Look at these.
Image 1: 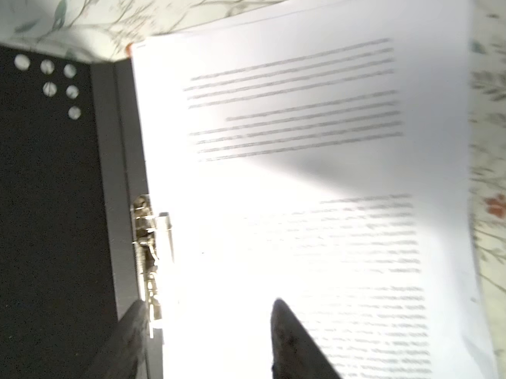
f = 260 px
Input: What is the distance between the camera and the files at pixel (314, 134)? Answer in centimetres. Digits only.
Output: 18.9
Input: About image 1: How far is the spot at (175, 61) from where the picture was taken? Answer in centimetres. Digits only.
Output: 18.3
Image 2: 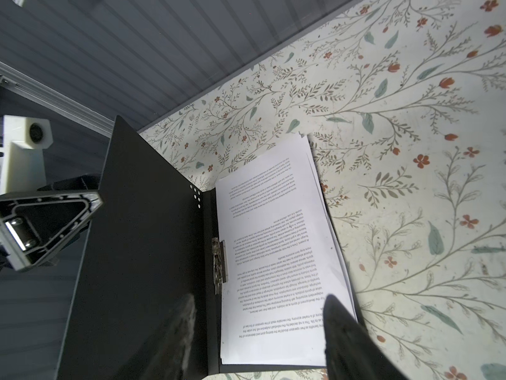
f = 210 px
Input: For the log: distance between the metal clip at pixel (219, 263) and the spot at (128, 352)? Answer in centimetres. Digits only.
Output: 18.4
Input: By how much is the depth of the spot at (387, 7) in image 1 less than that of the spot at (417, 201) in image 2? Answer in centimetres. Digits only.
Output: 7.1
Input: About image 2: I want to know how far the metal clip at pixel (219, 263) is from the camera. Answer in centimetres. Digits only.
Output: 40.0
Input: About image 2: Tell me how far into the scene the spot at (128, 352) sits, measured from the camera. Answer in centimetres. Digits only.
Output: 23.4
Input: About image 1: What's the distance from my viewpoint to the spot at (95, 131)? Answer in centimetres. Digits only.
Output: 18.9
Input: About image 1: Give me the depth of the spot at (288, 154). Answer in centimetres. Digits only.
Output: 18.9
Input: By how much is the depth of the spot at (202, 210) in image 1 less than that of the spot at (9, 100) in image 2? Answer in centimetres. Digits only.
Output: 45.6
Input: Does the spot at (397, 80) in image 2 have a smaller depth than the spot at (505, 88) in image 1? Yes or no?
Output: no
